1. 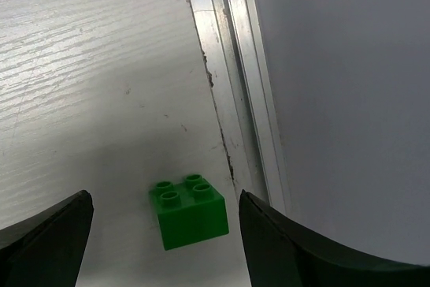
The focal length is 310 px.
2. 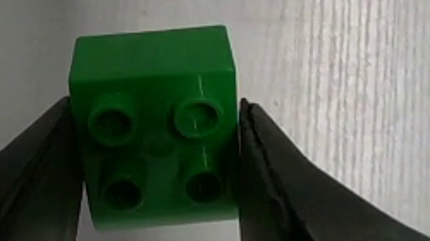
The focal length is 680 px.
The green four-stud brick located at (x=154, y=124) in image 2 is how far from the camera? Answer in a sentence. Along the camera's viewing axis, the green four-stud brick located at (x=154, y=124) in image 2 is 12.8 centimetres out.
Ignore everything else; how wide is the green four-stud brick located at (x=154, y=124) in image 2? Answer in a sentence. The real width of the green four-stud brick located at (x=154, y=124) in image 2 is roughly 3.1 centimetres.
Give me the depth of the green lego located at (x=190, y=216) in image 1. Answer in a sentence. The green lego located at (x=190, y=216) in image 1 appears at a camera distance of 14.2 centimetres.
